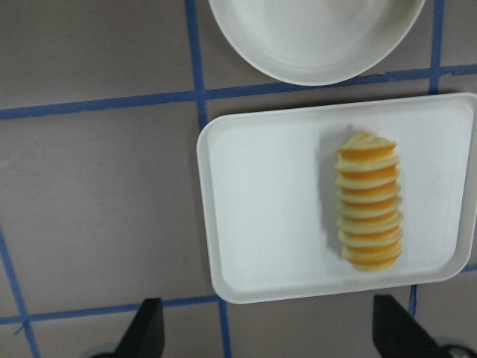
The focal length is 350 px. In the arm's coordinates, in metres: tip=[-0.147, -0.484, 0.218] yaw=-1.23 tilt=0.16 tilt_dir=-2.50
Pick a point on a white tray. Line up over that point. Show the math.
White tray: at (267, 171)
Going straight down, the gripper lands at: (241, 179)
Gap right in the image ≈ 0.028 m
Gap up in the image ≈ 0.007 m
Image right, in the arm's axes = (cos(yaw), sin(yaw)) = (cos(-1.23), sin(-1.23)) = (0.334, -0.942)
Image up, in the arm's axes = (-sin(yaw), cos(yaw)) = (0.942, 0.334)
Move = gap right × image right + gap up × image up = 0.028 × (0.334, -0.942) + 0.007 × (0.942, 0.334) = (0.016, -0.024) m
New position = tip + move = (-0.147, -0.484) + (0.016, -0.024) = (-0.131, -0.508) m
Length of the move = √(0.016² + (-0.024)²) = 0.029 m
Already lined up (within 0.02 m)? 0.029 ≥ 0.02, so no
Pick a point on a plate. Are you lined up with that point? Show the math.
Plate: at (307, 42)
Going straight down, the gripper lands at: (241, 179)
Gap right in the image ≈ 0.066 m
Gap up in the image ≈ 0.136 m
Image right, in the arm's axes = (cos(yaw), sin(yaw)) = (cos(-1.23), sin(-1.23)) = (0.334, -0.942)
Image up, in the arm's axes = (-sin(yaw), cos(yaw)) = (0.942, 0.334)
Move = gap right × image right + gap up × image up = 0.066 × (0.334, -0.942) + 0.136 × (0.942, 0.334) = (0.150, -0.017) m
New position = tip + move = (-0.147, -0.484) + (0.150, -0.017) = (0.003, -0.501) m
Length of the move = √(0.150² + (-0.017)²) = 0.151 m
Lined up (within 0.02 m)? 0.151 ≥ 0.02, so no
